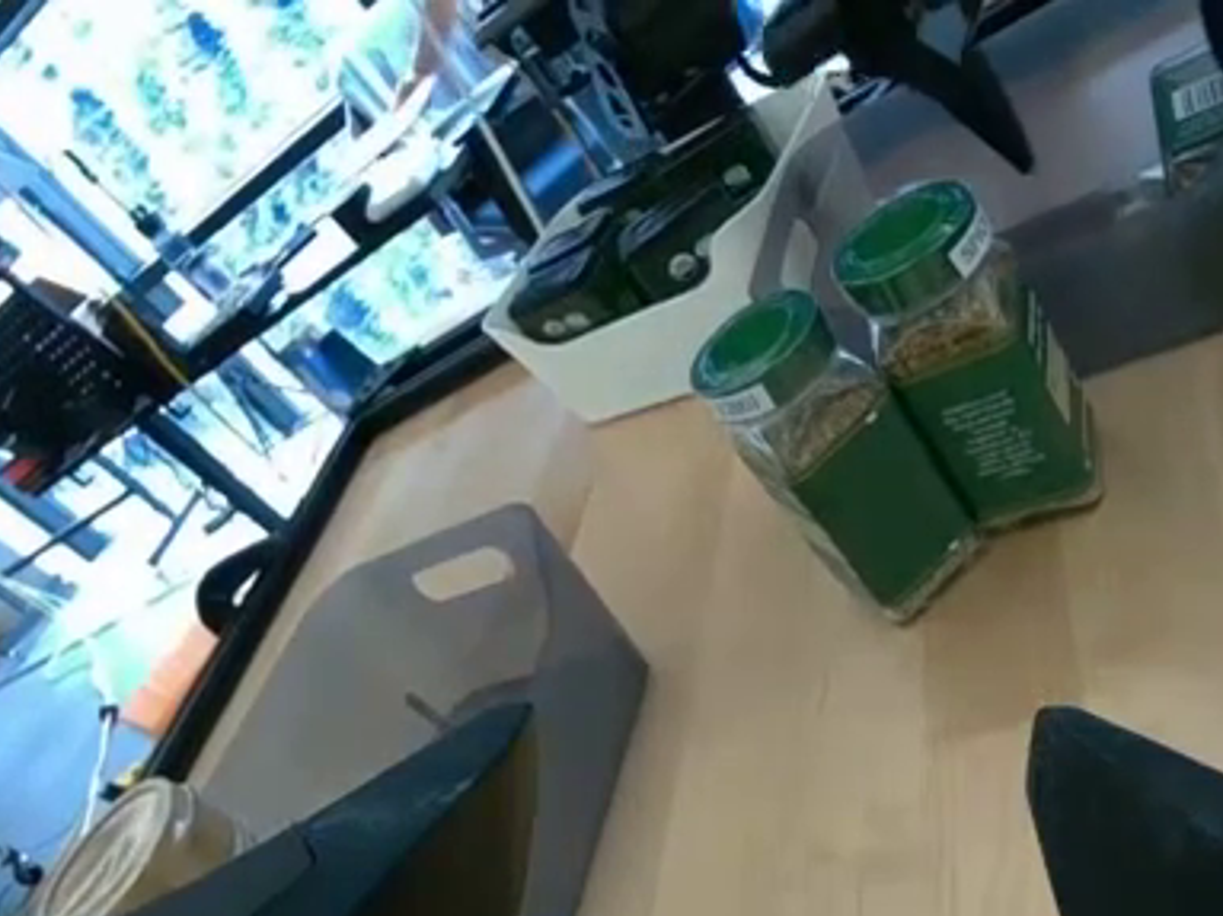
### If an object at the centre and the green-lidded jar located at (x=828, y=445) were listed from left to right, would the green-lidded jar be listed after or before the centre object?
After

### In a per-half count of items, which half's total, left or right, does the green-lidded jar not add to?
Left

